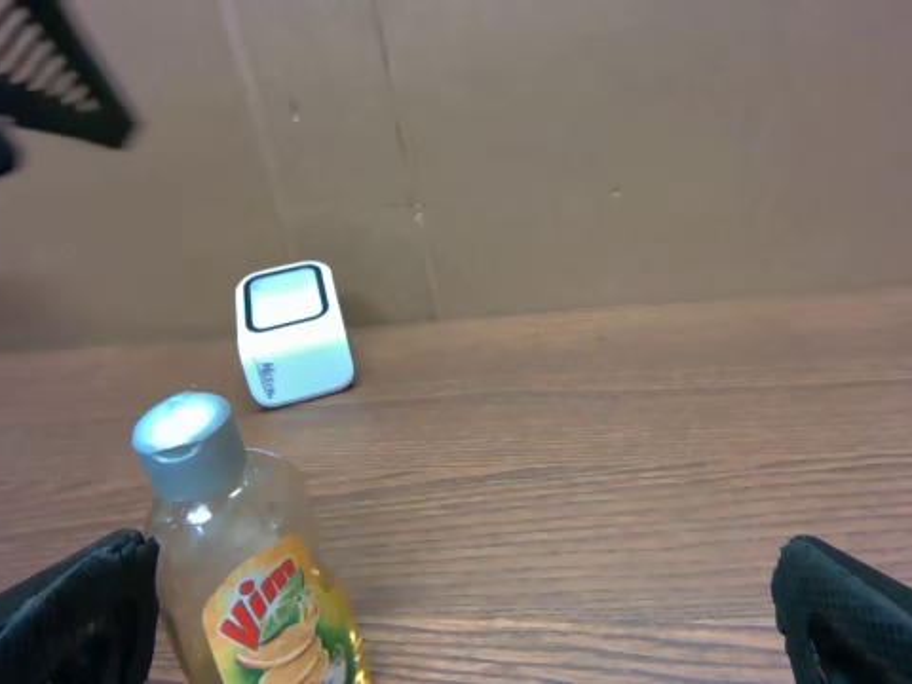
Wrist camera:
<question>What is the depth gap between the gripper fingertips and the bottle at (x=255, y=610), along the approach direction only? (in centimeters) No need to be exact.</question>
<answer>8</answer>
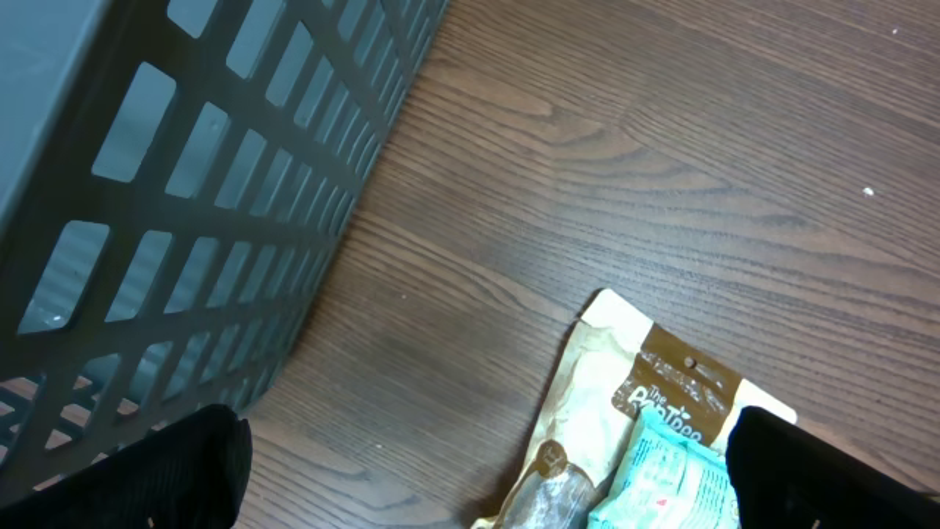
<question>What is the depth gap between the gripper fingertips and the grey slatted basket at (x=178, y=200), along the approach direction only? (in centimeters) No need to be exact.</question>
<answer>6</answer>
